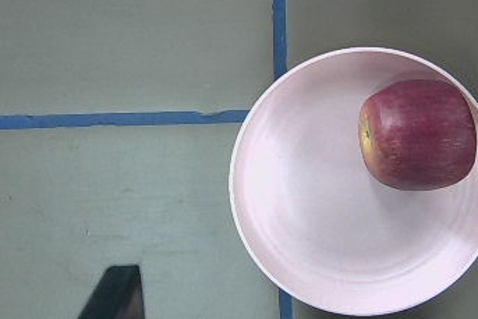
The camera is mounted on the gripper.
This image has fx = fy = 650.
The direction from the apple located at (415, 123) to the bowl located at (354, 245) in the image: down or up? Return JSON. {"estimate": "down"}
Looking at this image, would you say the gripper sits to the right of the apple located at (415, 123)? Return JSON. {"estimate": false}
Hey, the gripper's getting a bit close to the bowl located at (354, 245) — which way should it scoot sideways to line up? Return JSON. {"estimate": "right"}
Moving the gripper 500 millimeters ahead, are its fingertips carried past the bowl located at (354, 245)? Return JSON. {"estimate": true}
